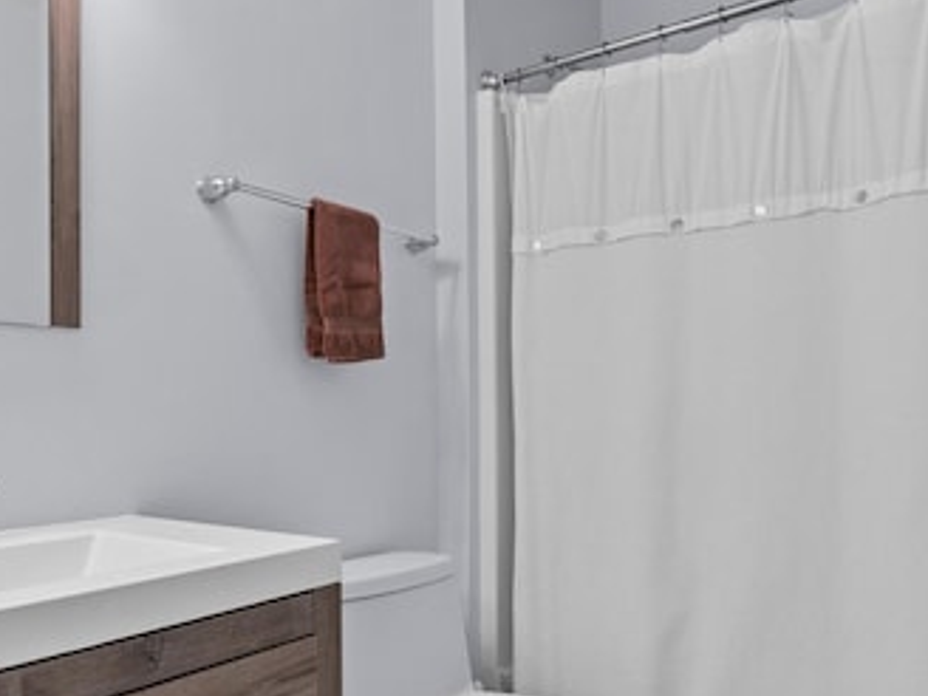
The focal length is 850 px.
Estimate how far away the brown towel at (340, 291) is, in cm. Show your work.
Opposite edges: (340, 203), (344, 364)
Real size ≈ 32.7 cm
Size in pixels = sqrt((344 - 340)^2 + (364 - 203)^2) = 161 px
Depth = focal length * real size / size in pixels = 850 * 32.7 / 161 = 172.6 cm
